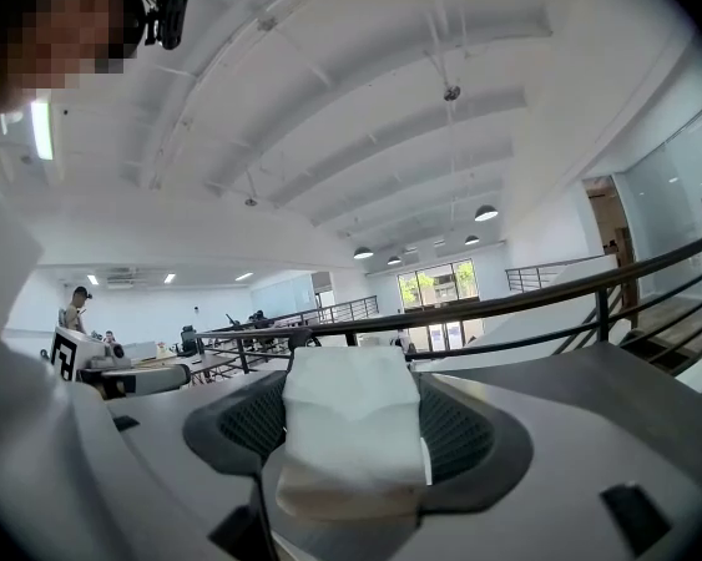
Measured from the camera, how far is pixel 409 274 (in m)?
7.379

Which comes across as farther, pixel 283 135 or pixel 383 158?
pixel 383 158

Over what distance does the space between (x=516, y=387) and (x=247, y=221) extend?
481.2 cm

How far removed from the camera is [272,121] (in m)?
2.178

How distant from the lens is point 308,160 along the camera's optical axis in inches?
131.20

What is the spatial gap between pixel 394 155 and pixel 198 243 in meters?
4.235

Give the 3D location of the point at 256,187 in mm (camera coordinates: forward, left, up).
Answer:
(3709, 2095, 2061)

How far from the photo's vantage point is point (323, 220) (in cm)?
563.0

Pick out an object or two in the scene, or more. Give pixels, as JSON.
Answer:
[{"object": "tissue", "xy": [348, 428]}]

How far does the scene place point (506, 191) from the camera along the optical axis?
14.152 feet

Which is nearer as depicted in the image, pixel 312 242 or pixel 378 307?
pixel 312 242

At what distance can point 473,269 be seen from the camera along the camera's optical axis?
6.589 m

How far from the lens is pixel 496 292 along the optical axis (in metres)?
6.231

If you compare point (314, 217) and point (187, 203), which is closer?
point (187, 203)

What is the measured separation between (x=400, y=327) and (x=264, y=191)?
4.396 metres

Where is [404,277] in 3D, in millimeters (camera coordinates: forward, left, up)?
(7440, -2164, 130)

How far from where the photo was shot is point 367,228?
6476 millimetres

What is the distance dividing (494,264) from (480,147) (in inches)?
184.90
